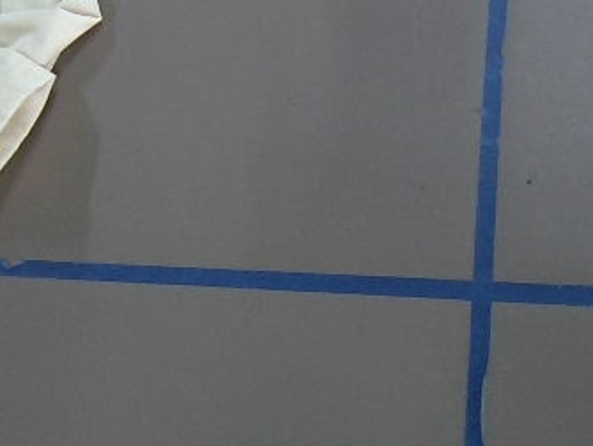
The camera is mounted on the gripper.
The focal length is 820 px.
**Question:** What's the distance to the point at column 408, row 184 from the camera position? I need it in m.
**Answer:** 0.421 metres

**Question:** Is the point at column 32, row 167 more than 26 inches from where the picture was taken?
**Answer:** nope

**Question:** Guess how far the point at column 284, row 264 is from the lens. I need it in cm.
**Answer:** 43.0 centimetres

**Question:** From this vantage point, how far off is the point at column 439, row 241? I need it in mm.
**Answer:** 408 millimetres

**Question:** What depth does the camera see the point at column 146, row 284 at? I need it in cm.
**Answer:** 45.0 centimetres

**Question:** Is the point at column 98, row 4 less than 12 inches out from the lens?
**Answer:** nope

